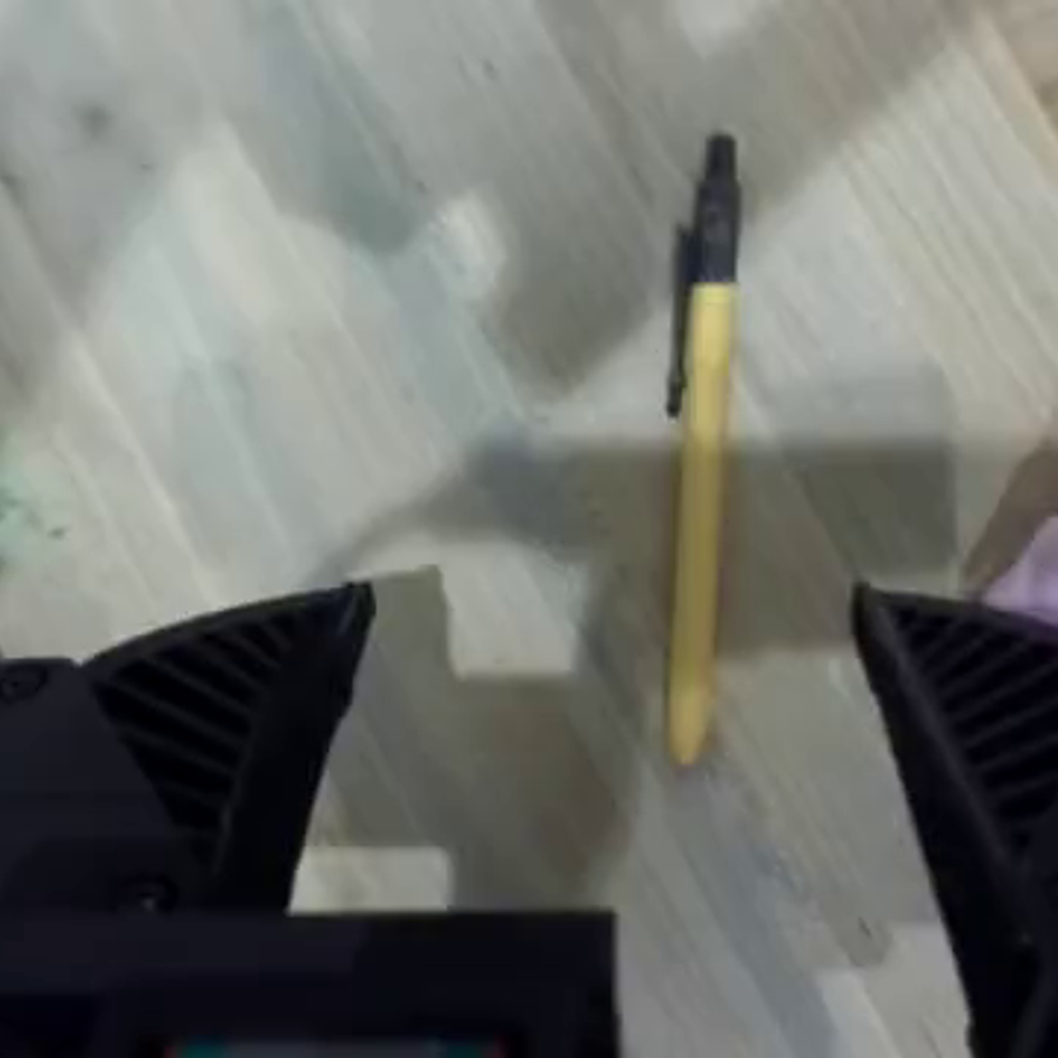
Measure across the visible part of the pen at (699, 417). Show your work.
True span ~ 14.9 cm
Edge pixels: (680, 762), (715, 134)
Span in pixels = sqrt((715 - 680)**2 + (762 - 134)**2) = 629 px
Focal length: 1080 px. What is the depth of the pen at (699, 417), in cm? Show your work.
Distance from the camera = focal length * true span / span in pixels = 1080 * 14.9 / 629 = 25.6 cm
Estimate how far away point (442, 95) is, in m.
0.260
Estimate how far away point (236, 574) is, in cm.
26.6
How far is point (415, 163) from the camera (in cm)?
26.1
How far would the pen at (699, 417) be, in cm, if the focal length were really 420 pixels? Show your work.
Distance from the camera = focal length * true span / span in pixels = 420 * 14.9 / 629 = 9.9 cm
